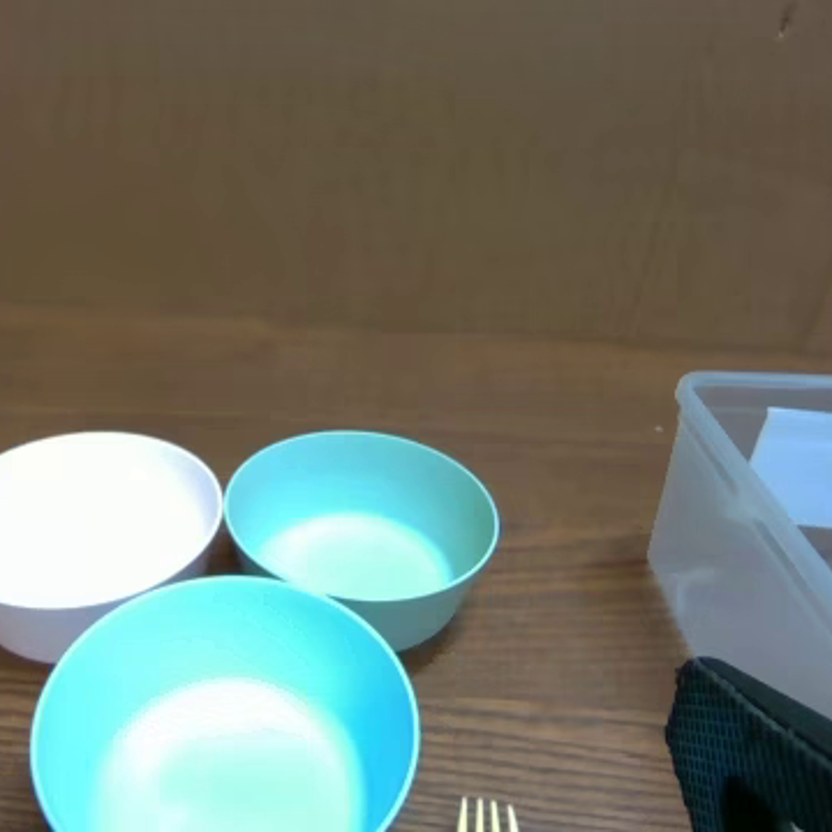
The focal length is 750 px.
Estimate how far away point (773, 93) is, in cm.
51.5
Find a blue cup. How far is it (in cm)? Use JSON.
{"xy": [361, 516], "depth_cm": 38.7}
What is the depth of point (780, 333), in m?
0.602
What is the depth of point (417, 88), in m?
0.528
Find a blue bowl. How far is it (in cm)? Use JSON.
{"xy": [227, 719], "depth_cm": 27.9}
